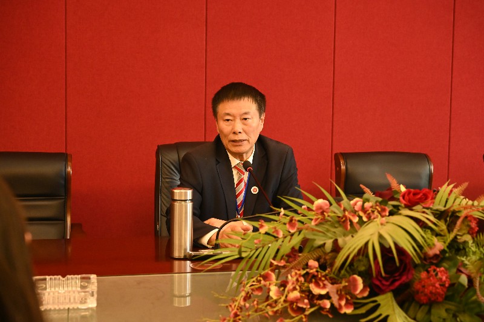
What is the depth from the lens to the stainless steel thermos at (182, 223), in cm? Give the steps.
Edge pixels: (181, 187), (181, 259)
Actual size parallel to the image plane ~ 22.9 cm
Size in pixels = 259 - 187 = 72 px
Focal length ~ 670 px
Distance from the camera = focal length * actual size / size in pixels = 670 * 22.9 / 72 = 213.1 cm
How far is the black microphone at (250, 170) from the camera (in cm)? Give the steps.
Edge pixels: (249, 160), (216, 249)
Actual size parallel to the image plane ~ 30.6 cm
Size in pixels = sqrt((249 - 216)**2 + (249 - 160)**2) = 95 px
Distance from the camera = focal length * actual size / size in pixels = 670 * 30.6 / 95 = 215.8 cm
